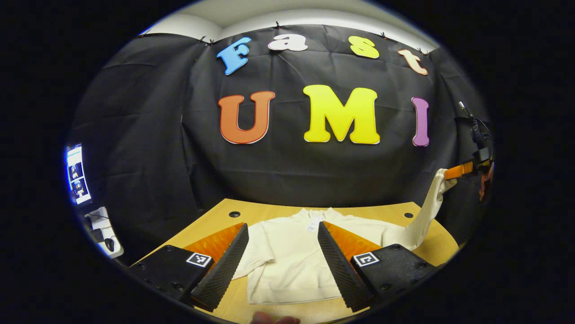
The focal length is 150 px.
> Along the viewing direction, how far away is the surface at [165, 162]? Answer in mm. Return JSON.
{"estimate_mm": 599}
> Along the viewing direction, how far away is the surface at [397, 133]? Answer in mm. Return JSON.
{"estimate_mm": 500}
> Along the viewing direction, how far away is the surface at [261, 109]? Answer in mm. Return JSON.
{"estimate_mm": 613}
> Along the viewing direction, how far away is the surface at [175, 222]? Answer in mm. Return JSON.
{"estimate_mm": 629}
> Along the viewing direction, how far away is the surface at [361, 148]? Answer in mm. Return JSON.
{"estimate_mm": 552}
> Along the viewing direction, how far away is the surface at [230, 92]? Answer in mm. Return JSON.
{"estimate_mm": 622}
